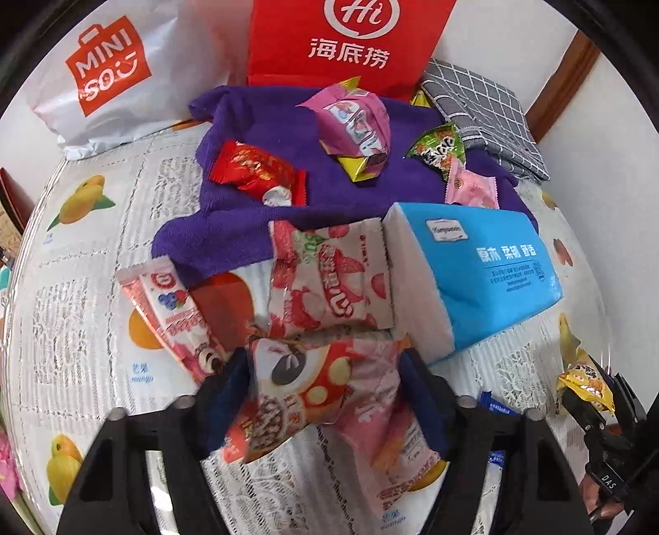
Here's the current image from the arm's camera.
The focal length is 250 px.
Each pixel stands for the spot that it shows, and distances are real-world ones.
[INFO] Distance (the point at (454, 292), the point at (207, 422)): 12 centimetres
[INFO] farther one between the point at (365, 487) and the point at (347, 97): The point at (347, 97)
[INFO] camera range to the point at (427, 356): 12 centimetres
